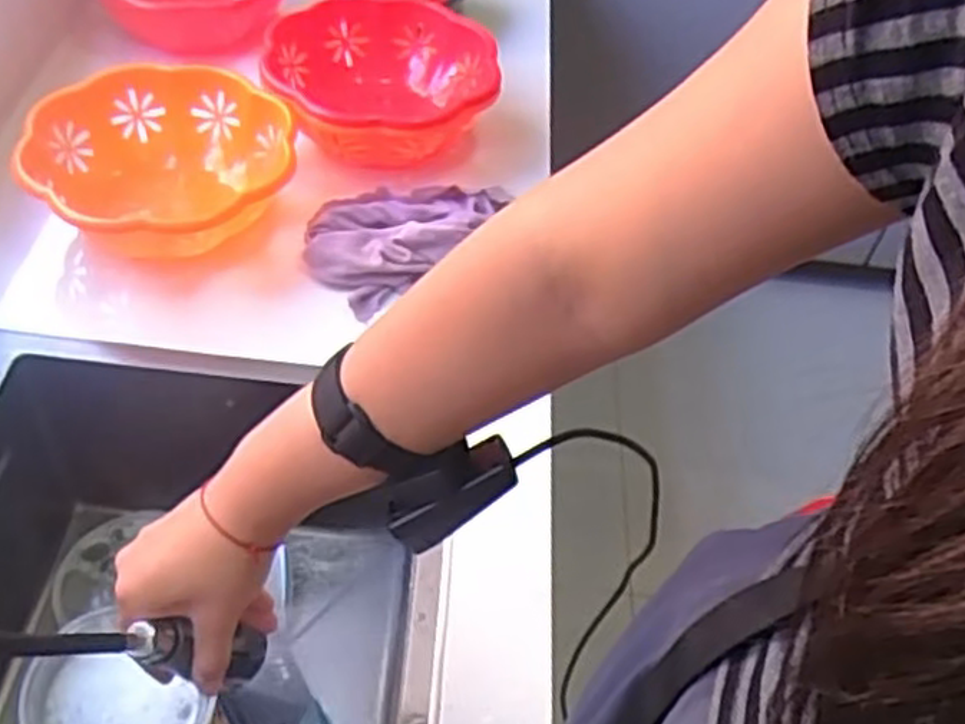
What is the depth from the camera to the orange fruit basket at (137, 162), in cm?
90.5
